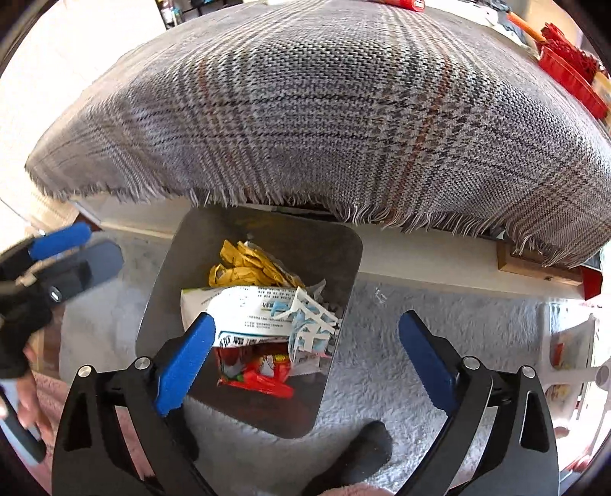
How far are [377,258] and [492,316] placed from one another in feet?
0.976

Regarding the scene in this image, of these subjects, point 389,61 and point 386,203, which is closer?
point 389,61

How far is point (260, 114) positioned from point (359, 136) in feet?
0.192

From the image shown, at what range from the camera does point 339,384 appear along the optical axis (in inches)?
14.36

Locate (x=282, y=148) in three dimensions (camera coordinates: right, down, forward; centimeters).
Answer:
(-1.5, -6.7, 14.2)

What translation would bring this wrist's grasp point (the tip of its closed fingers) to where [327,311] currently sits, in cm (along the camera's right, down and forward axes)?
(1.7, 1.2, 5.5)

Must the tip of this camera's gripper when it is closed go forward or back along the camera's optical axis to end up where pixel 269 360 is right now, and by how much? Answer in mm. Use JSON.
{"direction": "forward", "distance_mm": 49}

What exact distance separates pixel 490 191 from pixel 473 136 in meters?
0.057

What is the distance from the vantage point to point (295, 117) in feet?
0.383

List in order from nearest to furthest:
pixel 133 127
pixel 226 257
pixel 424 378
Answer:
pixel 424 378, pixel 133 127, pixel 226 257

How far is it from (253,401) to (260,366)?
33 millimetres

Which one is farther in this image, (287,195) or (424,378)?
(287,195)

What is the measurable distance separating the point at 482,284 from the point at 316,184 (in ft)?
1.326

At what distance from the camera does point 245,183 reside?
18.5 centimetres

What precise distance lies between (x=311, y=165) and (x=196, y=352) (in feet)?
0.433

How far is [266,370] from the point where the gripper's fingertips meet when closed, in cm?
8.5

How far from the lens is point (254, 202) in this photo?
213 mm

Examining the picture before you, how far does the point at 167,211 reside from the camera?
1.510 ft

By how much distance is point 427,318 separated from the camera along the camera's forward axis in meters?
0.383

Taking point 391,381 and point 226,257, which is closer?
point 226,257

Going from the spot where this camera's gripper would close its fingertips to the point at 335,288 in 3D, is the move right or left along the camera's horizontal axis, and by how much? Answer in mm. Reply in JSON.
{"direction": "right", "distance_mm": 25}

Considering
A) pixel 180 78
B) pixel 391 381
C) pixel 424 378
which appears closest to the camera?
pixel 424 378

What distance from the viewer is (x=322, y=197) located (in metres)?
0.186

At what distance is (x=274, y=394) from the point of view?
0.169 meters

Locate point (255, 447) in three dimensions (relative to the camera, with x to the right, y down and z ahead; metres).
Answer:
(-0.096, 0.382, 0.329)

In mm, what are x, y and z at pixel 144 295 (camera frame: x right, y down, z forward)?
(-389, 108, 465)

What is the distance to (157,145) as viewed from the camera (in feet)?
0.491
